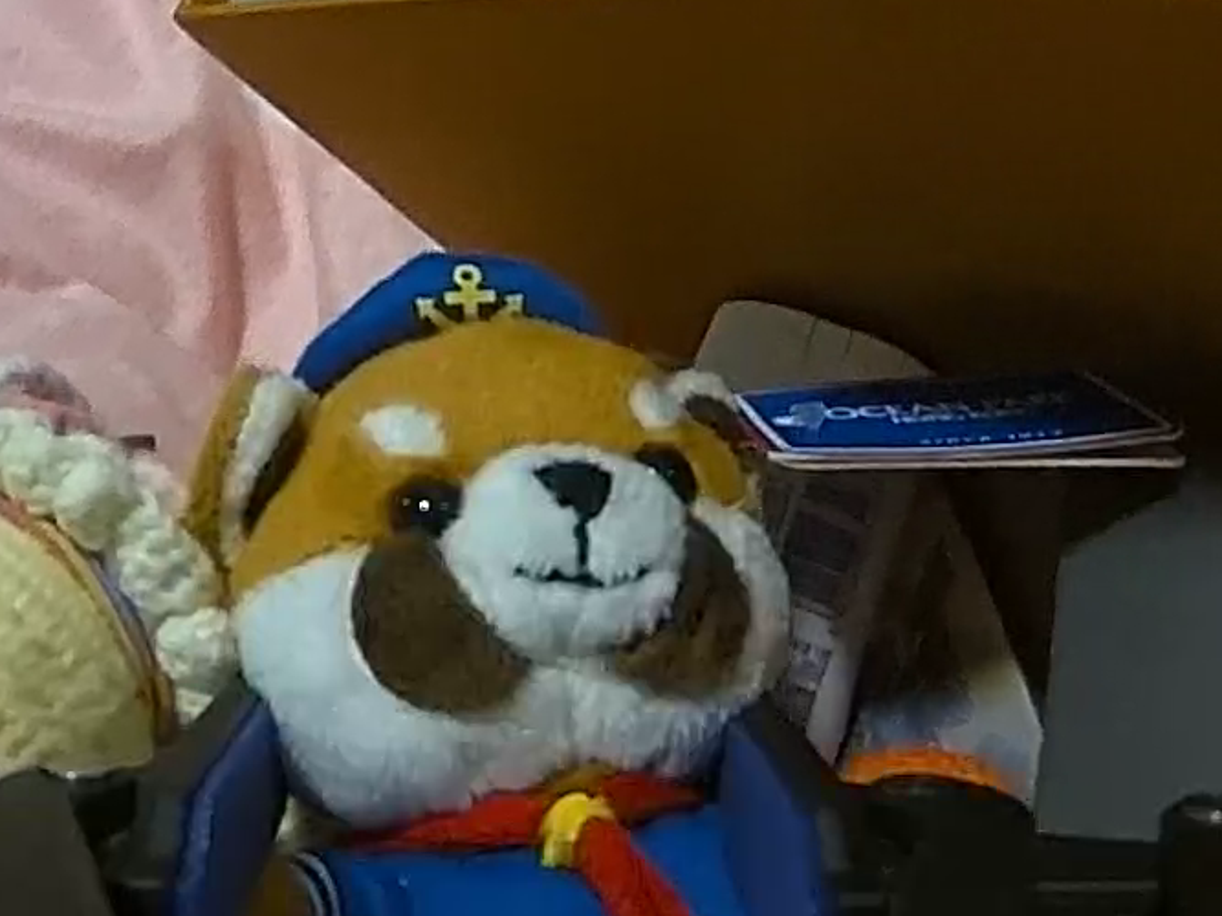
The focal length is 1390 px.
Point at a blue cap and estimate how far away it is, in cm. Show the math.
Position in the image: (451, 288)
Edge pixels: (320, 334), (562, 283)
Apparent size = √((562 - 320)² + (334 - 283)²) = 247 px
True size ≈ 2.9 cm
Depth = focal length · true size / apparent size = 1390 · 2.9 / 247 = 16.3 cm
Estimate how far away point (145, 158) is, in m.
0.321
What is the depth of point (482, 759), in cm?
12.6
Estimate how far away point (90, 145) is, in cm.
32.0
